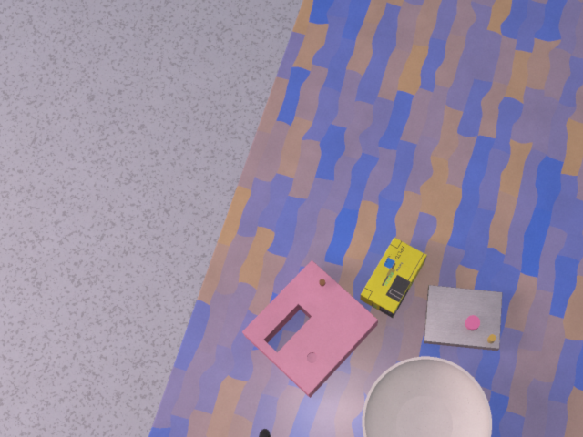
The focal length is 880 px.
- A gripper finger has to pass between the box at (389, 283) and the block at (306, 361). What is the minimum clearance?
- Around 0.3 in
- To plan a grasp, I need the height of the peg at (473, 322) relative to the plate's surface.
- Around 0.4 in
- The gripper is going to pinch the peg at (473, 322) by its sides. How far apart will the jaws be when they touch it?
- Around 0.7 in
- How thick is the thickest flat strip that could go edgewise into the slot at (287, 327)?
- Around 0.9 in
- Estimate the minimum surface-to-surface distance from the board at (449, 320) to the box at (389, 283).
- Around 0.8 in
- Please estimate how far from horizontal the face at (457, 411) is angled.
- Around 25 degrees
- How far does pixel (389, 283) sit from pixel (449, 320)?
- Around 3.4 in
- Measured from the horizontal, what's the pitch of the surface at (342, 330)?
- Around 0 degrees
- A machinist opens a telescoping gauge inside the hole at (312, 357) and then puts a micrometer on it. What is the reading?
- Around 0.5 in
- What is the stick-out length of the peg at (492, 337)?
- Around 0.6 in
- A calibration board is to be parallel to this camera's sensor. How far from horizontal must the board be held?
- Around 19 degrees
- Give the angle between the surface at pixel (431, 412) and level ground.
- Around 0 degrees
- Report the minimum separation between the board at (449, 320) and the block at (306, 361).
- Around 2.3 in
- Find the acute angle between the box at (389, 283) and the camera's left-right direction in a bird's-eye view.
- Around 59 degrees
